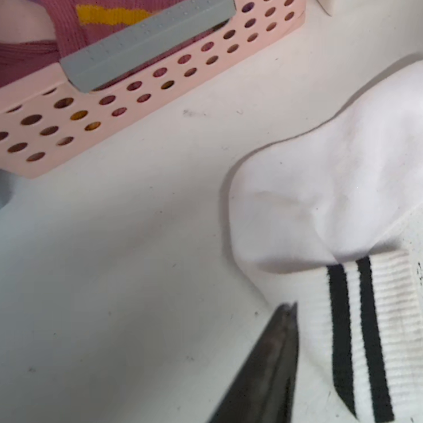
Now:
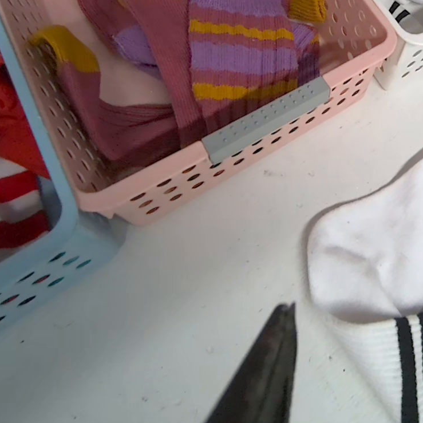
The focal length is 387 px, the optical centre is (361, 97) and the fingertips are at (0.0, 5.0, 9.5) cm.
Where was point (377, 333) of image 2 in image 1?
[304, 283]
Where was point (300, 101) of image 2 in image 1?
[191, 12]
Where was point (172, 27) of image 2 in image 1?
out of view
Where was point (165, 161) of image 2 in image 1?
[12, 86]
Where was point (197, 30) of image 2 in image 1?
out of view
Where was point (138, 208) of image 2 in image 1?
[8, 153]
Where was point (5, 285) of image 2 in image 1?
out of view
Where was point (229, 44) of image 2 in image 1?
out of view
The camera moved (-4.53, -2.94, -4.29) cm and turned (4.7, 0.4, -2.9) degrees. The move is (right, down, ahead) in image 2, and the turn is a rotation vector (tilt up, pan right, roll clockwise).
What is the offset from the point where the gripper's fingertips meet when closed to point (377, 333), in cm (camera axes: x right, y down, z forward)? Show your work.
In image 1: (304, 283)
Lens distortion: small
With the camera's turn undone = (304, 283) rotated by (-4.7, -0.4, 2.9) degrees = (288, 321)
Shift in x = 288 - 377 = -89 px
Pixels from centre = 288 - 361 = -73 px
Depth = (focal length × move right - pixels from centre × move ahead) / shift = (387 × (-4.53) - (-73) × (-4.29)) / (-89) = (-1753.11 - 313.17) / (-89) = -2066.28 / (-89) = 23.2 cm
Right of the camera ≈ 0.9 cm
Down from the camera ≈ 13.3 cm
From the fingertips = (right, down, depth) - fingertips = (0.9, 13.3, 23.2) - (0.0, 5.0, 9.5) = (0.9, 8.3, 13.7) cm
Between the fingers? no
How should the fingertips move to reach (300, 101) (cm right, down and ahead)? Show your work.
In image 1: (191, 12)
Lens distortion: small
With the camera's turn undone = (191, 12) rotated by (-4.7, -0.4, 2.9) degrees = (194, 36)
Shift in x = 194 - 300 = -106 px
Pixels from centre = 194 - 361 = -167 px
Depth = (focal length × move right - pixels from centre × move ahead) / shift = (387 × (-4.53) - (-167) × (-4.29)) / (-106) = (-1753.11 - 716.43) / (-106) = -2469.54 / (-106) = 23.3 cm
Right of the camera = (x - centre x) × depth / focal length = (300 - 361) × 23.3 / 387 = -3.7 cm
Down from the camera = (y - centre y) × depth / focal length = (101 - 97) × 23.3 / 387 = 0.2 cm
From the fingertips = (right, down, depth) - fingertips = (-3.7, 0.2, 23.3) - (0.0, 5.0, 9.5) = (-3.7, -4.8, 13.8) cm
Between the fingers? no
